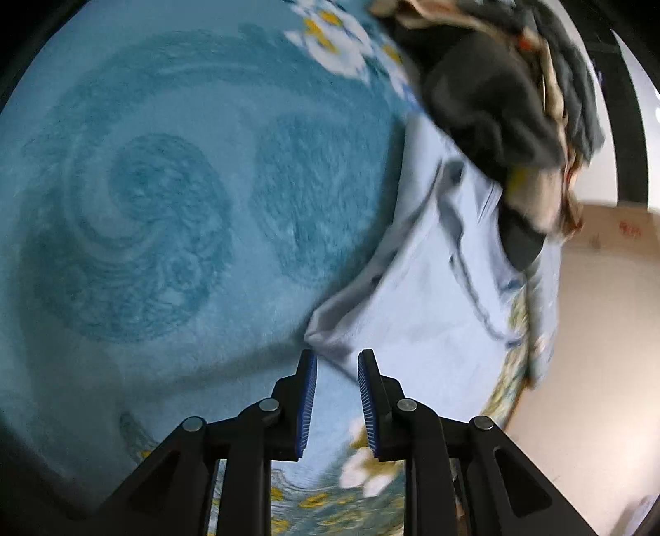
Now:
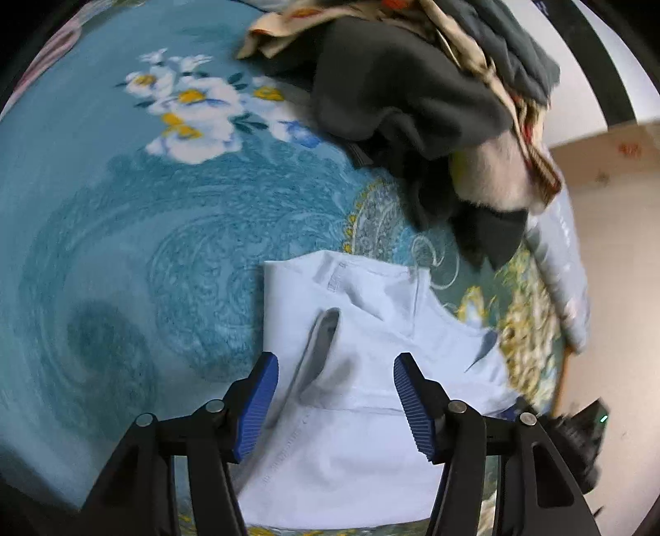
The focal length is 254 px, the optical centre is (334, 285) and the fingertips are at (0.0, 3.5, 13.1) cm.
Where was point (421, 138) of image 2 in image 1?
[502, 147]
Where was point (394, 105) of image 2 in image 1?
[492, 113]
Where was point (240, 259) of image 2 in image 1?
[355, 169]
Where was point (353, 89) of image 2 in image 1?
[467, 87]
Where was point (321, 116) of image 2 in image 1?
[434, 93]
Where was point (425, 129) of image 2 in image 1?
[507, 141]
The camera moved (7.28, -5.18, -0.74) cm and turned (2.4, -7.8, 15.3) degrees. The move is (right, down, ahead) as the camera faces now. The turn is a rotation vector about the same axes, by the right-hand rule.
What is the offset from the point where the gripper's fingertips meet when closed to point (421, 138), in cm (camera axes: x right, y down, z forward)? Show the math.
Match in image 1: (502, 147)
Lens distortion: too large to triangulate
Depth ≈ 15.9 cm
Right of the camera ≈ 6.5 cm
Down from the camera ≈ -11.1 cm
From the fingertips = (right, down, depth) − fingertips = (6.5, -11.1, 15.9) − (0.0, 3.5, 13.1) = (6.5, -14.6, 2.8) cm
Between the fingers? no
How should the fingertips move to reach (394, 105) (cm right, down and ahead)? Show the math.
Match in image 1: (492, 113)
Lens distortion: too large to triangulate
Depth ≈ 15.9 cm
Right of the camera ≈ 4.7 cm
Down from the camera ≈ -14.2 cm
From the fingertips = (right, down, depth) − fingertips = (4.7, -14.2, 15.9) − (0.0, 3.5, 13.1) = (4.7, -17.7, 2.8) cm
Between the fingers? no
